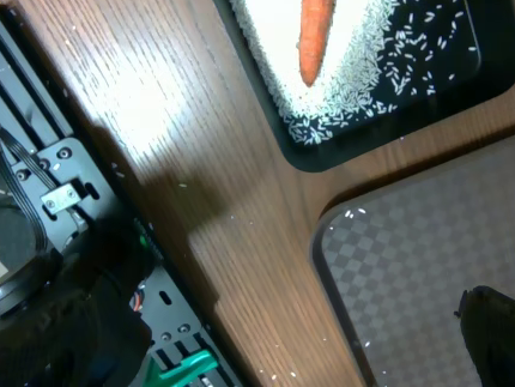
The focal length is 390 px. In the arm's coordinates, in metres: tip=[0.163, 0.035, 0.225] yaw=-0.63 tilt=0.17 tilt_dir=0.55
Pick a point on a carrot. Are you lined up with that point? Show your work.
Carrot: at (313, 25)
Where the gripper would land: (257, 126)
Error right in the picture ≈ 0.039 m
Error up in the picture ≈ 0.078 m
Picture right, in the arm's axes = (cos(yaw), sin(yaw)) = (cos(-0.63), sin(-0.63)) = (0.808, -0.589)
Picture up, in the arm's axes = (-sin(yaw), cos(yaw)) = (0.589, 0.808)
Move = error right × picture right + error up × picture up = 0.039 × (0.808, -0.589) + 0.078 × (0.589, 0.808) = (0.077, 0.040) m
Target = tip + move = (0.163, 0.035) + (0.077, 0.040) = (0.240, 0.075) m
Distance to move = √(0.077² + 0.040²) = 0.087 m
Lined up (within 0.02 m)? 0.087 ≥ 0.02, so no
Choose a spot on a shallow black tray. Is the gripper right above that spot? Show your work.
Shallow black tray: at (498, 64)
Where the gripper would land: (257, 126)
Error right in the picture ≈ 0.185 m
Error up in the picture ≈ 0.054 m
Picture right, in the arm's axes = (cos(yaw), sin(yaw)) = (cos(-0.63), sin(-0.63)) = (0.808, -0.589)
Picture up, in the arm's axes = (-sin(yaw), cos(yaw)) = (0.589, 0.808)
Move = error right × picture right + error up × picture up = 0.185 × (0.808, -0.589) + 0.054 × (0.589, 0.808) = (0.181, -0.065) m
Target = tip + move = (0.163, 0.035) + (0.181, -0.065) = (0.344, -0.030) m
Distance to move = √(0.181² + (-0.065)²) = 0.192 m
Lined up (within 0.02 m)? 0.192 ≥ 0.02, so no
